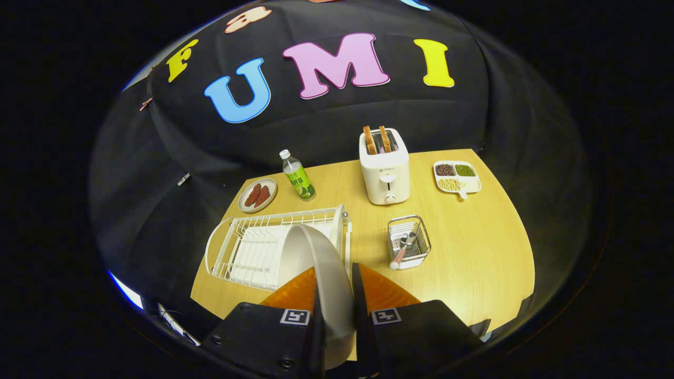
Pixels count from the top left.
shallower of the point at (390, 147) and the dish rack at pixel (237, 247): The point at (390, 147).
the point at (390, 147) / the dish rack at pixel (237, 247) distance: 592 mm.
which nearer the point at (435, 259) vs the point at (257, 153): The point at (435, 259).
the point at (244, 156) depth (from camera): 724 mm.
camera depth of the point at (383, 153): 407 mm.
